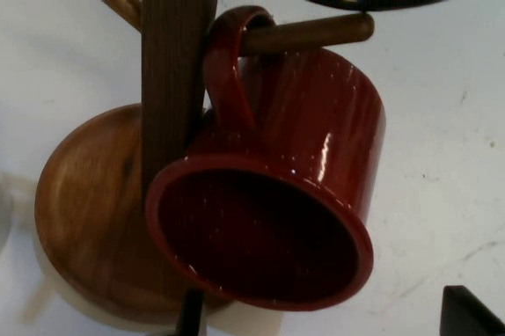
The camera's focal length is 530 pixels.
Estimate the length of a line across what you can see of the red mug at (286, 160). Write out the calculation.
Real size ≈ 12.1 cm
Edges: (233, 299), (328, 51)
Apparent size = √((328 − 233)² + (299 − 51)²) = 266 px
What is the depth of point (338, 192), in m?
0.194
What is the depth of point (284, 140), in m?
0.202
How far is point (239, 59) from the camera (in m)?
0.219
